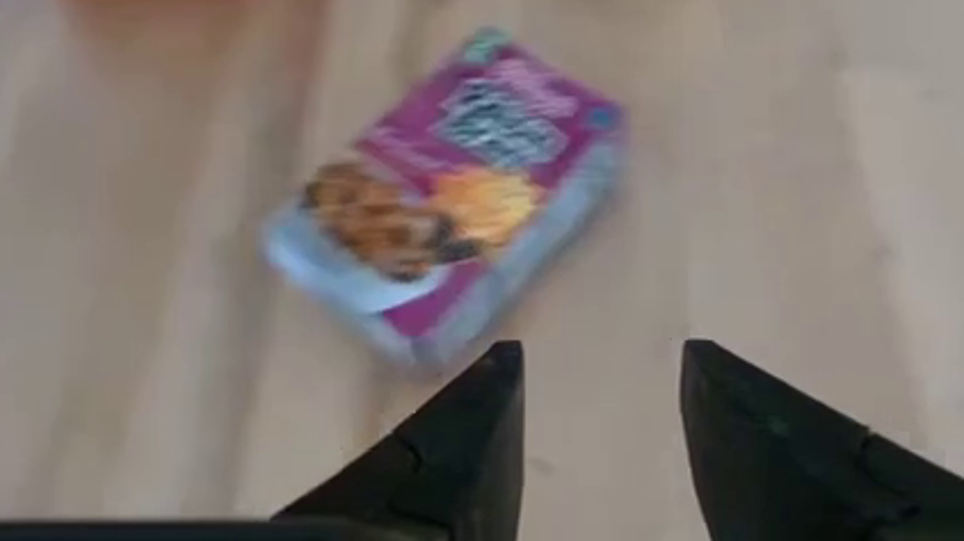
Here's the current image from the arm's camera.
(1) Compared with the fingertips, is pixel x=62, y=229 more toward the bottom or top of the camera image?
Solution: Top
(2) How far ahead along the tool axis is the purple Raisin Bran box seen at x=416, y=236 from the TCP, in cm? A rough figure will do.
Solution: 14cm
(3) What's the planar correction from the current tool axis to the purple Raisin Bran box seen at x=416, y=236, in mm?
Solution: Left 48mm, then down 29mm
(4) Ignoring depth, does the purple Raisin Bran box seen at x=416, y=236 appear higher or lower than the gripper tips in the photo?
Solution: Higher
